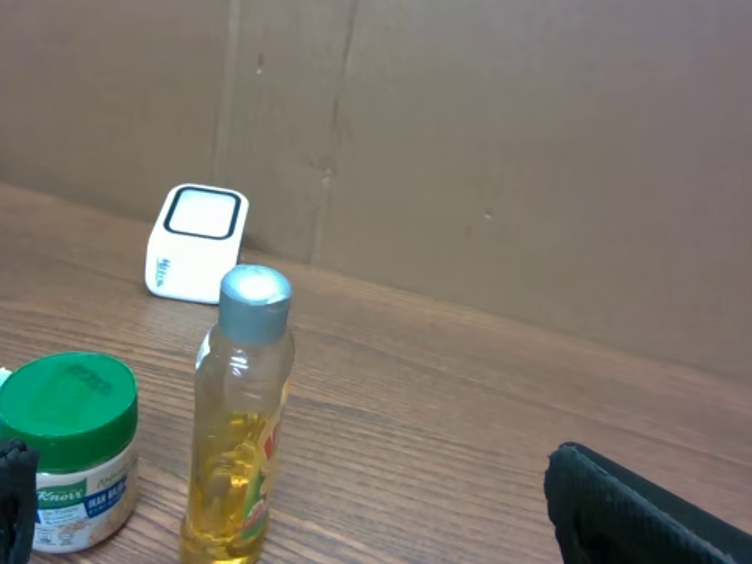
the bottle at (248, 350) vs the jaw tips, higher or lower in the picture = higher
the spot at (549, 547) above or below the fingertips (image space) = below
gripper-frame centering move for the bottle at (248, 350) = left 0.024 m / down 0.046 m
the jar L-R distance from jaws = left 0.116 m
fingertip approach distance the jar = 0.126 m
